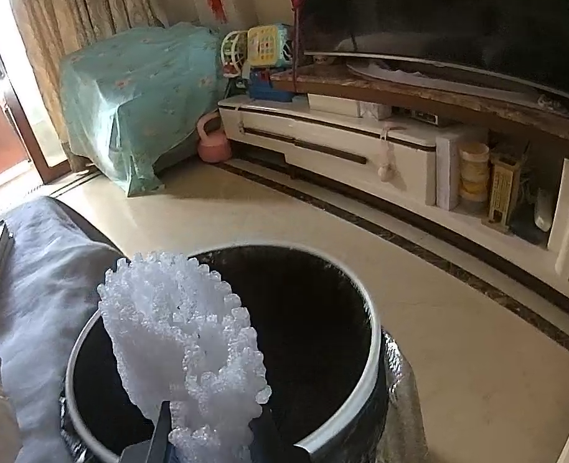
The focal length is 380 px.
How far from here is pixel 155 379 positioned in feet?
0.349

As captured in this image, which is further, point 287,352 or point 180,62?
point 180,62

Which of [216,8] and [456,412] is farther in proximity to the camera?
[216,8]

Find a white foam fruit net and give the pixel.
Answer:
[188, 348]

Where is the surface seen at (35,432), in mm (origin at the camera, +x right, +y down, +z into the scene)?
(-154, 121, 179)

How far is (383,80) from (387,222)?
0.453 m

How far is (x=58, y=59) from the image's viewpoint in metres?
1.945

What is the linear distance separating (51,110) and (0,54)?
572 millimetres

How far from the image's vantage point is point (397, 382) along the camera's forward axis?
0.491 m

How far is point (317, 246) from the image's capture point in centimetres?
115.7

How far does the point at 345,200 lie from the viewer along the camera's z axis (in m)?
1.360

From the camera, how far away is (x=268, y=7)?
1587mm

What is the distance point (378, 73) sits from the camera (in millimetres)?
1152

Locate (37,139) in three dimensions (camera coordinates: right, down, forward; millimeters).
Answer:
(-1601, -709, 2172)

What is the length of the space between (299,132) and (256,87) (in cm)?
36.6

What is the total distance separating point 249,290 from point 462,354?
25.49 inches

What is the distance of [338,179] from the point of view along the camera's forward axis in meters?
1.342
